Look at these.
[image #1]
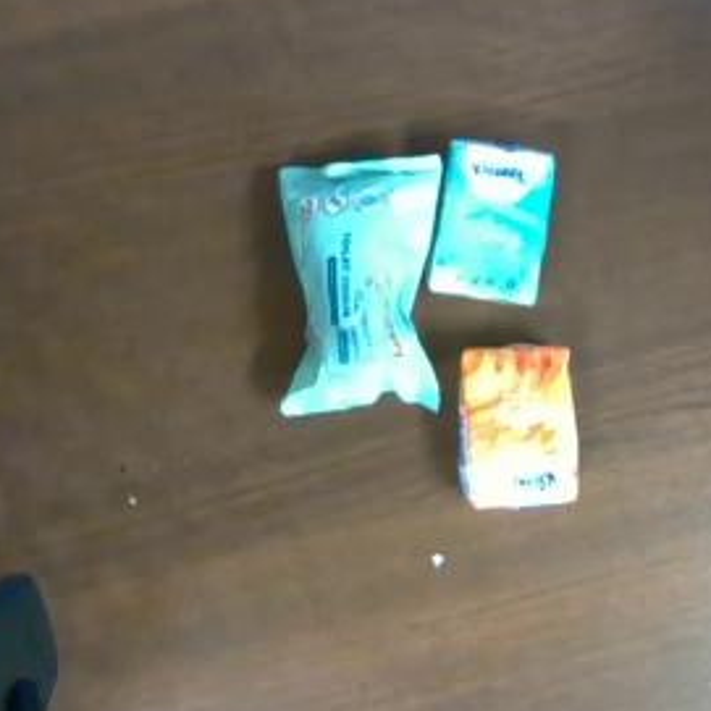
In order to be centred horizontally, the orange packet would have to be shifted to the left.
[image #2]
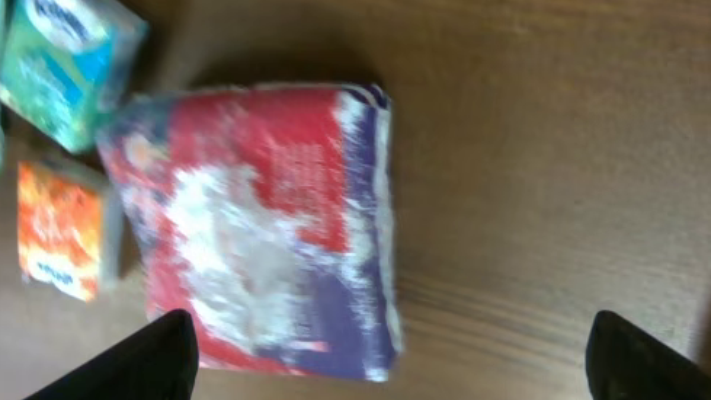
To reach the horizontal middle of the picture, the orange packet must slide right.
